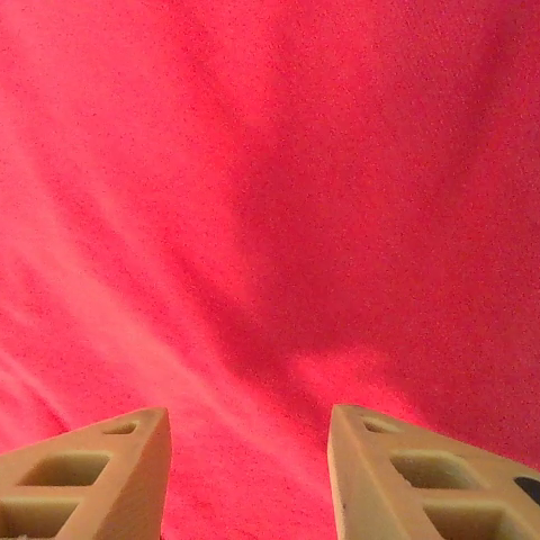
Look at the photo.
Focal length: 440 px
From the jaws, how far left or right is the bright red soft fabric t-shirt seen at column 244, row 216 in millimeters? Leave out the unit. Use signs: + is right. -2
What forward distance along the approach axis separates the fingertips from the bright red soft fabric t-shirt seen at column 244, row 216 in millimeters? Leave out the unit. 33
